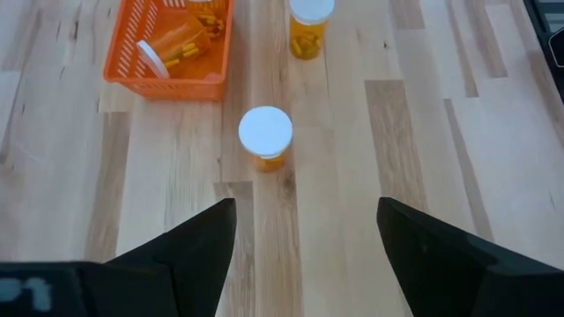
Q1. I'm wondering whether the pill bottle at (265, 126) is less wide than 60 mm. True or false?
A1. True.

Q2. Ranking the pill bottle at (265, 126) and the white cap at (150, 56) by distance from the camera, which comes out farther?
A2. white cap

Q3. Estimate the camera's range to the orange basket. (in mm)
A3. 318

